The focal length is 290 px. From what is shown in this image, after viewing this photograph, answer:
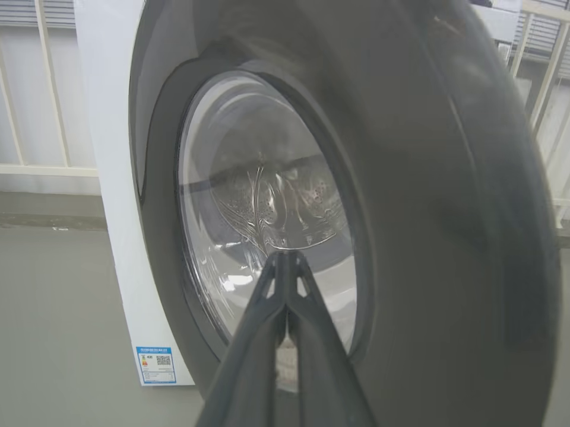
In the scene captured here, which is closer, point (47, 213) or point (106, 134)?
point (106, 134)

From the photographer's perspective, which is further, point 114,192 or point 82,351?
point 82,351

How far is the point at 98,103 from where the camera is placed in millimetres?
380

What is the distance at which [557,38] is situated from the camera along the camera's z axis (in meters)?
0.982

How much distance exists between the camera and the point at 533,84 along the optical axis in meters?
1.061

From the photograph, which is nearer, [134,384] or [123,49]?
[123,49]

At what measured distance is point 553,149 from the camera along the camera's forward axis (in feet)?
3.905

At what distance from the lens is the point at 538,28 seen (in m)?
0.964

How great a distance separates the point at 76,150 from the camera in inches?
44.49

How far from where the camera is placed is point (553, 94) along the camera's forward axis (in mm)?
1082

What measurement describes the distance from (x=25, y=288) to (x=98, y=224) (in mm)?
378

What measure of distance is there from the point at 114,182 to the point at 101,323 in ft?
1.722

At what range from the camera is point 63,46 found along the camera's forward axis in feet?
3.162

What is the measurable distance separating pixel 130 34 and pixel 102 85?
0.073 meters

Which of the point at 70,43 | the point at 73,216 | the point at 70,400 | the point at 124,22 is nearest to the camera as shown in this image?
the point at 124,22

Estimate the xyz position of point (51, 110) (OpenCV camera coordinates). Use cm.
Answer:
(-84.2, -37.4, 105.3)

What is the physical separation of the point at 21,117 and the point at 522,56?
183.6 centimetres

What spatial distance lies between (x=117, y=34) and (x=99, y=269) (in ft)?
2.780

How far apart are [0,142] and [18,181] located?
206 millimetres

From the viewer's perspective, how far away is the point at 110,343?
71.8 centimetres

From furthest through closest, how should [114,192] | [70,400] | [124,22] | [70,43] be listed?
[70,43] → [70,400] → [114,192] → [124,22]

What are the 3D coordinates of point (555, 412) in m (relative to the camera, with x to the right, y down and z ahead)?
(0.577, 0.428, 0.595)

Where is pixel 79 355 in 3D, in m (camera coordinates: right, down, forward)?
(-0.469, 0.325, 0.679)
